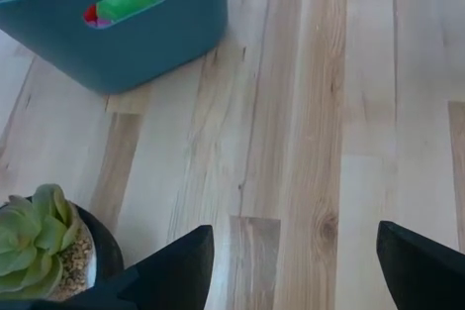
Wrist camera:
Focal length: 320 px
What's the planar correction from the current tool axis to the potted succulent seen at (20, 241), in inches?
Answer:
5.7 in left, 1.4 in down
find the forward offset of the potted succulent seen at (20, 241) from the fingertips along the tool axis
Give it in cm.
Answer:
About 5.7 cm
